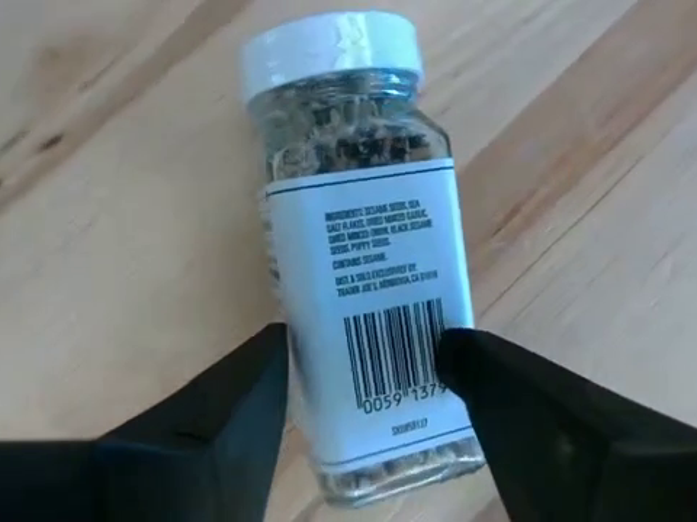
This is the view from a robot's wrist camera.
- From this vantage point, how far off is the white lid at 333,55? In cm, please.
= 9.9
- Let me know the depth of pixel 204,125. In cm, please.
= 13.5
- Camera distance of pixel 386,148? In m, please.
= 0.102
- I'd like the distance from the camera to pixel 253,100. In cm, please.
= 11.0
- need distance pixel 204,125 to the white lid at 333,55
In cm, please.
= 5.3
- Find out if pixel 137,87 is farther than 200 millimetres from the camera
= nope
